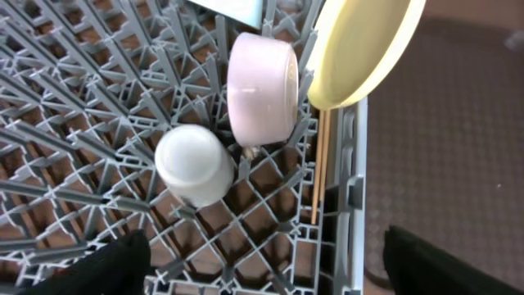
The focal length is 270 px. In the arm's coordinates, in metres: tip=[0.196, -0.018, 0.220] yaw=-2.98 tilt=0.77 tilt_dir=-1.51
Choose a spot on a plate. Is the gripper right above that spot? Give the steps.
Plate: pixel (360, 44)
Spot straight below the gripper: (243, 235)
Offset right in the image ≈ 0.112 m
Offset up in the image ≈ 0.192 m
Image right, in the arm's axes = (cos(yaw), sin(yaw)) = (cos(-2.98), sin(-2.98)) = (-0.987, -0.161)
Image up, in the arm's axes = (-sin(yaw), cos(yaw)) = (0.161, -0.987)
Move = offset right × image right + offset up × image up = 0.112 × (-0.987, -0.161) + 0.192 × (0.161, -0.987) = (-0.080, -0.208) m
Goal = tip + move = (0.196, -0.018) + (-0.080, -0.208) = (0.116, -0.226) m
Length of the move = √((-0.080)² + (-0.208)²) = 0.223 m
Lined up (within 0.02 m)? 0.223 ≥ 0.02, so no
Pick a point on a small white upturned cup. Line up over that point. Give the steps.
Small white upturned cup: pixel (194, 166)
Spot straight below the gripper: (243, 235)
Offset right in the image ≈ -0.046 m
Offset up in the image ≈ 0.055 m
Image right, in the arm's axes = (cos(yaw), sin(yaw)) = (cos(-2.98), sin(-2.98)) = (-0.987, -0.161)
Image up, in the arm's axes = (-sin(yaw), cos(yaw)) = (0.161, -0.987)
Move = offset right × image right + offset up × image up = -0.046 × (-0.987, -0.161) + 0.055 × (0.161, -0.987) = (0.054, -0.047) m
Goal = tip + move = (0.196, -0.018) + (0.054, -0.047) = (0.250, -0.065) m
Length of the move = √(0.054² + (-0.047)²) = 0.072 m
Already lined up (within 0.02 m)? 0.072 ≥ 0.02, so no
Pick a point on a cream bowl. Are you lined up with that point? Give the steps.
Cream bowl: pixel (260, 88)
Spot straight below the gripper: (243, 235)
Offset right in the image ≈ 0.007 m
Offset up in the image ≈ 0.125 m
Image right, in the arm's axes = (cos(yaw), sin(yaw)) = (cos(-2.98), sin(-2.98)) = (-0.987, -0.161)
Image up, in the arm's axes = (-sin(yaw), cos(yaw)) = (0.161, -0.987)
Move = offset right × image right + offset up × image up = 0.007 × (-0.987, -0.161) + 0.125 × (0.161, -0.987) = (0.013, -0.125) m
Goal = tip + move = (0.196, -0.018) + (0.013, -0.125) = (0.209, -0.143) m
Length of the move = √(0.013² + (-0.125)²) = 0.126 m
Lined up (within 0.02 m)? 0.126 ≥ 0.02, so no
